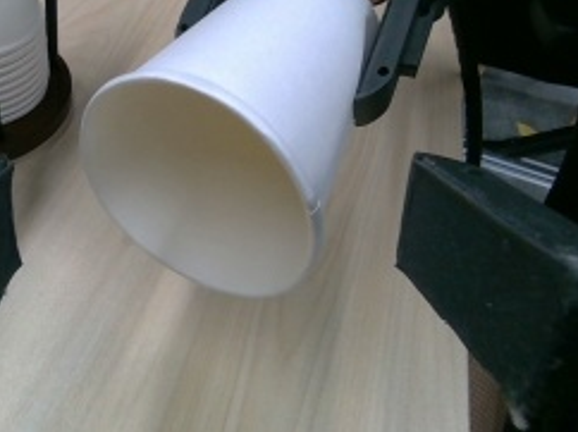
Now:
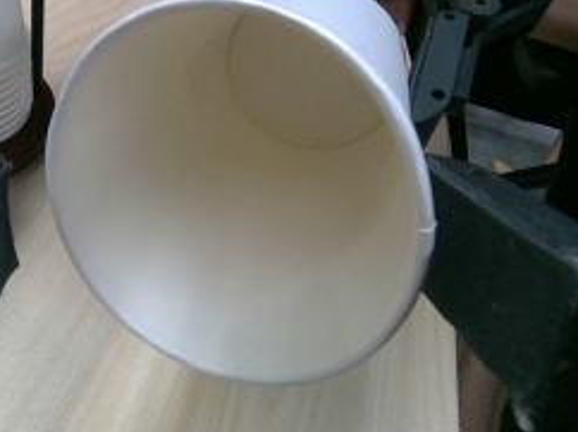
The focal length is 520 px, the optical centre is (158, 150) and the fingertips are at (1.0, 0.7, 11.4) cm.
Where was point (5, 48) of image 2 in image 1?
[21, 24]
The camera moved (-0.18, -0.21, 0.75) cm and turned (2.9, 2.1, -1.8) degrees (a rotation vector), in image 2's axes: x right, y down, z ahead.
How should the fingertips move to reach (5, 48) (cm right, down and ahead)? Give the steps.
Same point in image 1: (21, 24)
Lens distortion: small
With the camera's turn undone = (21, 24) rotated by (-2.9, -2.1, 1.8) degrees = (6, 46)
Shift in y = 46 - 48 = -2 px, too small to triangulate
Estimated depth ≈ 23.1 cm
Right of the camera = (x - centre x) × depth / focal length = (5 - 158) × 23.1 / 520 = -6.8 cm
Down from the camera = (y - centre y) × depth / focal length = (48 - 150) × 23.1 / 520 = -4.5 cm
From the fingertips = (right, down, depth) - fingertips = (-6.8, -4.5, 23.1) - (1.0, 0.7, 11.4) = (-7.8, -5.2, 11.7) cm
Between the fingers? no
